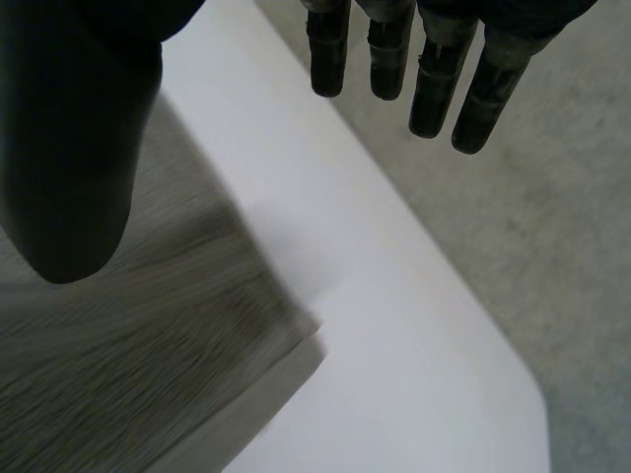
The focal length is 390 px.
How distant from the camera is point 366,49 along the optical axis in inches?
23.47

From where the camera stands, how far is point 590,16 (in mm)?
461
